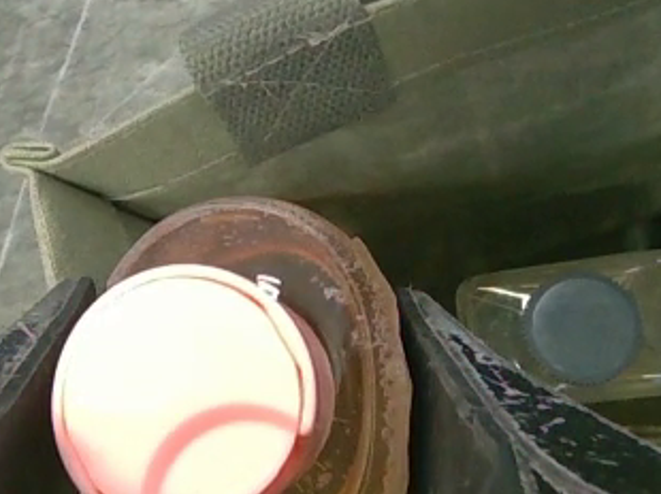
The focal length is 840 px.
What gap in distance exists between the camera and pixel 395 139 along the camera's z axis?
0.206m

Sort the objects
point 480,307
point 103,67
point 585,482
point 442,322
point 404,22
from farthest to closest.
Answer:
point 103,67 → point 480,307 → point 404,22 → point 442,322 → point 585,482

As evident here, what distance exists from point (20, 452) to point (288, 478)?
3.1cm

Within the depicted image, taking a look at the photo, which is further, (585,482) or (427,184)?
(427,184)

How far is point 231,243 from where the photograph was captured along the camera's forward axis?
0.426 ft

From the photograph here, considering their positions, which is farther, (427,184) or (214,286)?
(427,184)

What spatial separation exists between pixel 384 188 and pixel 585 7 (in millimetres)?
75

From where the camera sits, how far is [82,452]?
0.095 metres

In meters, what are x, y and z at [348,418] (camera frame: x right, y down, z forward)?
(0.002, 0.023, 0.117)

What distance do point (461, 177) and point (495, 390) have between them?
146 millimetres

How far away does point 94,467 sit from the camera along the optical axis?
9.5 centimetres

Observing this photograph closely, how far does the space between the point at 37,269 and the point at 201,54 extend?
1.234ft

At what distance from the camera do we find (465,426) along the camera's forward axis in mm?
100

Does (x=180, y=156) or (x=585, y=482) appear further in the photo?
(x=180, y=156)

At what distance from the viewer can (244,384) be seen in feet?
0.317

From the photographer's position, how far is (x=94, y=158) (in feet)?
0.592

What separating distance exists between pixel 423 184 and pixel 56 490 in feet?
0.490

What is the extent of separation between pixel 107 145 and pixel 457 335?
0.304 ft

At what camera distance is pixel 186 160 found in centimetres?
18.9

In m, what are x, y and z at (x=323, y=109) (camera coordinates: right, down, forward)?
(-0.002, -0.030, 0.183)

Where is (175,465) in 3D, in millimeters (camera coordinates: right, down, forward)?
(-18, 25, 95)

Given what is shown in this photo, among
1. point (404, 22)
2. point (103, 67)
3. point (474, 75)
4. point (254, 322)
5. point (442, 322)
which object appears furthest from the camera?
point (103, 67)

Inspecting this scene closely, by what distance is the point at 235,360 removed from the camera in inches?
3.85
